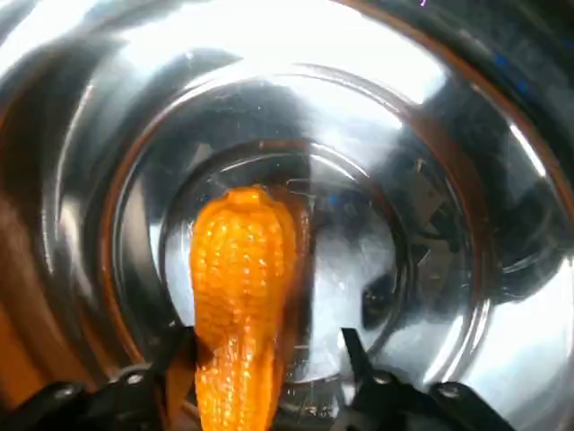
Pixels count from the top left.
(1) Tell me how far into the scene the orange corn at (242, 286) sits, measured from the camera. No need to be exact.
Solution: The scene depth at the orange corn at (242, 286) is 139 mm.
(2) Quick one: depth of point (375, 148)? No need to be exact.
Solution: In this image, the depth of point (375, 148) is roughly 163 mm.
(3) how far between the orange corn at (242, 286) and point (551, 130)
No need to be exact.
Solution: The distance of the orange corn at (242, 286) from point (551, 130) is about 139 mm.
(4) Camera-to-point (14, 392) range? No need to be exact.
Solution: The scene depth at point (14, 392) is 164 mm.
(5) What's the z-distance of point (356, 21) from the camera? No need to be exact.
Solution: From the viewpoint of this photo, point (356, 21) is 155 mm away.
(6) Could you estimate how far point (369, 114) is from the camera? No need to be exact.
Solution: Along the camera's viewing axis, point (369, 114) is 162 mm out.
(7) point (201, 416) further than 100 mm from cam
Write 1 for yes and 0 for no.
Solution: 1
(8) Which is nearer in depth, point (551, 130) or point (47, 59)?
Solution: Between point (47, 59) and point (551, 130), the nearer to the camera turns out to be point (551, 130).
